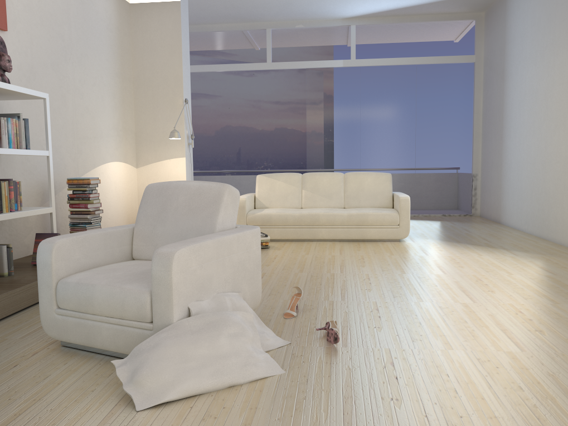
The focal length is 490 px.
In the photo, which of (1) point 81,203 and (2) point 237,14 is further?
(2) point 237,14

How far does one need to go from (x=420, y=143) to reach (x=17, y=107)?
22.0 ft

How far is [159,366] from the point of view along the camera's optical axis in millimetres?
2026

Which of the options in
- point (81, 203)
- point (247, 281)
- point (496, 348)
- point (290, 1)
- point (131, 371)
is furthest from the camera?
point (290, 1)

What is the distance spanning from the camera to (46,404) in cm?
198

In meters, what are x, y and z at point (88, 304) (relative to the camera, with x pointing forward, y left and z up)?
(2.46, 0.97, -0.45)

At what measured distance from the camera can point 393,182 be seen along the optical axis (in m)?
9.12

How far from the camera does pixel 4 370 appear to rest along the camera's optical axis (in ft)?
7.62

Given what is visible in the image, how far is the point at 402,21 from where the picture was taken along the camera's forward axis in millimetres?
8809

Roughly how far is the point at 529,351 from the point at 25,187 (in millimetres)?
4187

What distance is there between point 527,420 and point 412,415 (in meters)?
0.41

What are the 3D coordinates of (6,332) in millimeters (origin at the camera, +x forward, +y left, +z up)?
(2880, 1614, -693)

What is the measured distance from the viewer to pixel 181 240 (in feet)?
9.45

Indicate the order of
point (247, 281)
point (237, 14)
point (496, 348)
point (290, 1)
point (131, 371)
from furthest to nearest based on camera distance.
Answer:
point (237, 14), point (290, 1), point (247, 281), point (496, 348), point (131, 371)

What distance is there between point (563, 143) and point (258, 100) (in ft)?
33.6

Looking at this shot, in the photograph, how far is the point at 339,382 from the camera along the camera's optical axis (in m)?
2.14

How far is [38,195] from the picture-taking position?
15.3ft

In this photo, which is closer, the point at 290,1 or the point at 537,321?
the point at 537,321

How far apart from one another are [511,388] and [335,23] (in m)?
8.03

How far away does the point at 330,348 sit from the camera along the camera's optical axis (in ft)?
8.35

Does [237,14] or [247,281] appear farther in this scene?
[237,14]

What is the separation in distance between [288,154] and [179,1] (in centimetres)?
899

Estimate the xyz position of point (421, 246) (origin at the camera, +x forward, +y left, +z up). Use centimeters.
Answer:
(574, -160, -39)
